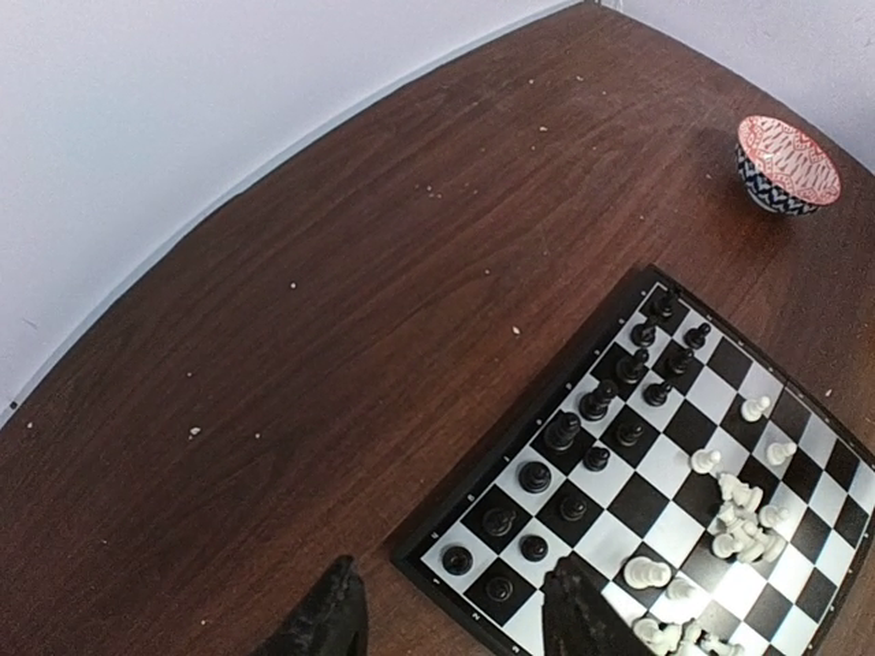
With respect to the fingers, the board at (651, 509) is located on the right.
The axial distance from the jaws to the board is 128 mm.
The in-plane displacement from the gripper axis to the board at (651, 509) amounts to 123 mm right and 113 mm down.
